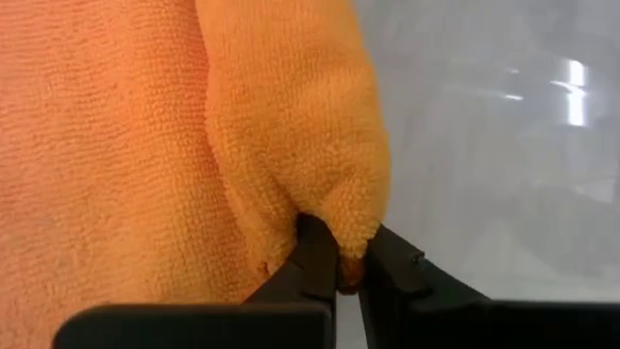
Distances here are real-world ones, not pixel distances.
Euclidean the spot at pixel (x=161, y=34)–the spot at pixel (x=190, y=206) ... 5.3 cm
the spot at pixel (x=414, y=61) distance from lens ... 12.6 cm
depth reading for the spot at pixel (x=165, y=86) ... 10.3 cm
d(the spot at pixel (x=441, y=199), the spot at pixel (x=245, y=121)) ... 7.3 cm
